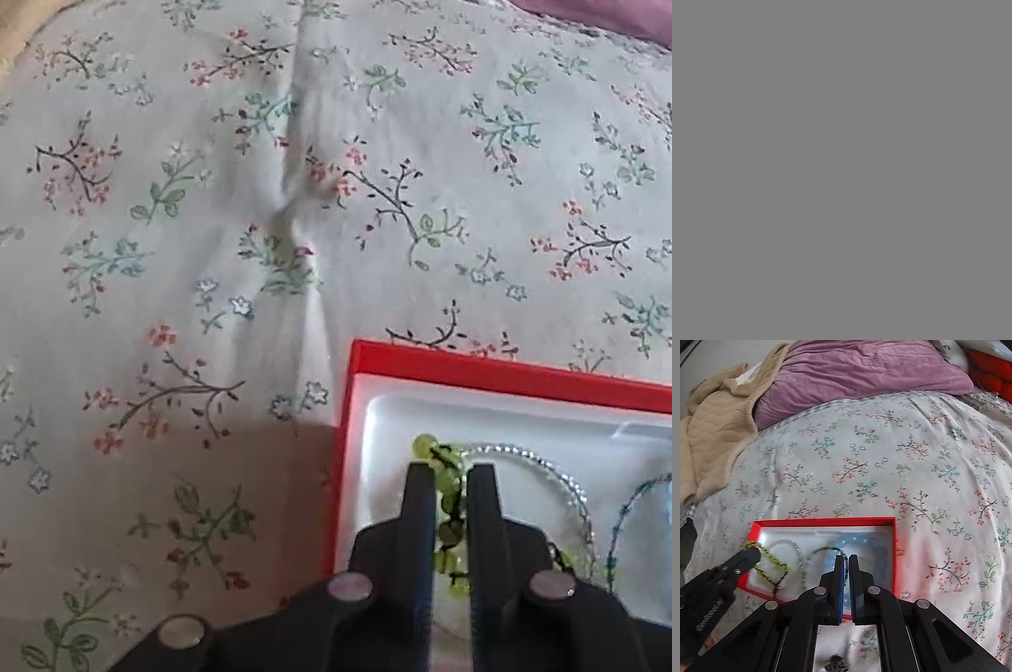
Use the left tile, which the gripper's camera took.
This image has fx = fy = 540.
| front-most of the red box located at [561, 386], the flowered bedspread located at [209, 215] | The red box. |
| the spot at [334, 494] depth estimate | 129 mm. |
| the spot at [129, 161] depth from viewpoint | 252 mm. |
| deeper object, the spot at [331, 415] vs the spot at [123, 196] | The spot at [123, 196]. |
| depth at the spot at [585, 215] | 264 mm. |
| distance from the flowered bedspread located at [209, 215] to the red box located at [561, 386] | 178 mm. |
